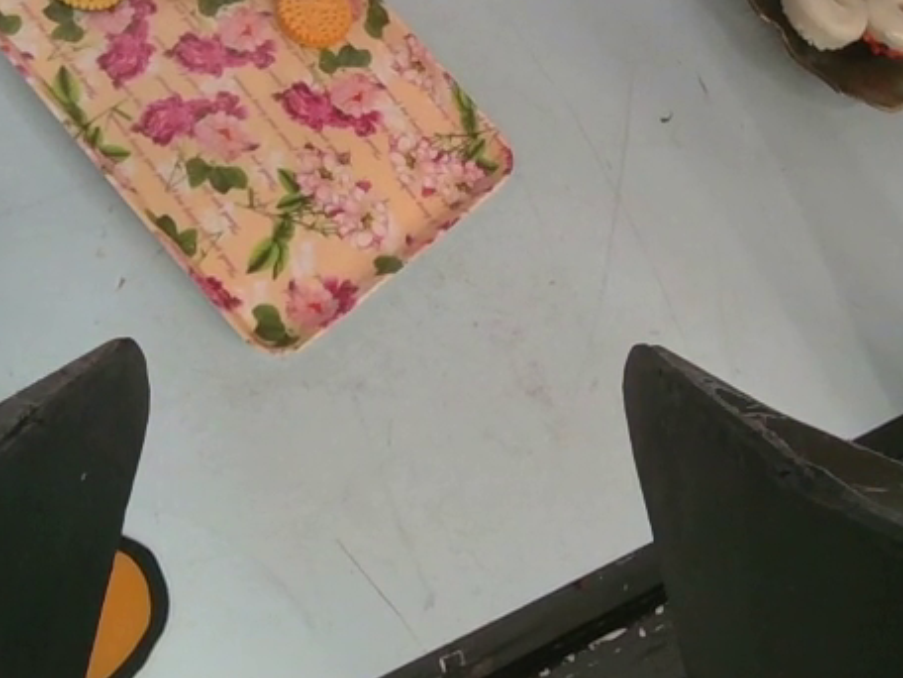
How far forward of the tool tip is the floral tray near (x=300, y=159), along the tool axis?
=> 0.298 meters ahead.
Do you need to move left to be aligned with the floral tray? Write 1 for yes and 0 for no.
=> 1
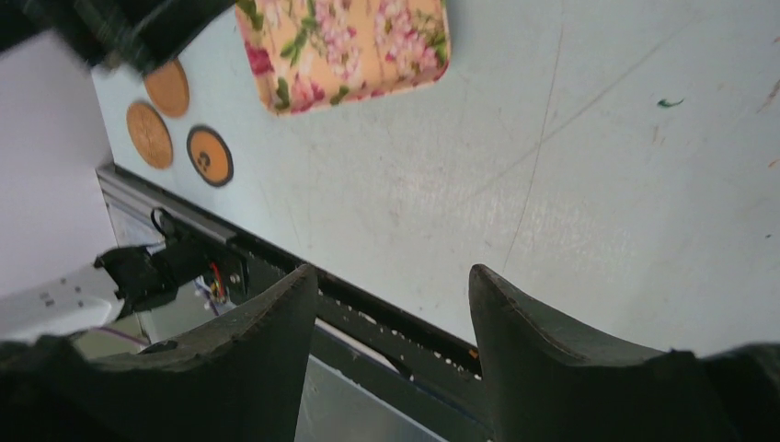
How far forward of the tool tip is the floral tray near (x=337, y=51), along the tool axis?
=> 0.250 meters ahead.
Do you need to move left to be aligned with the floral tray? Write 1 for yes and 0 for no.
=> 1
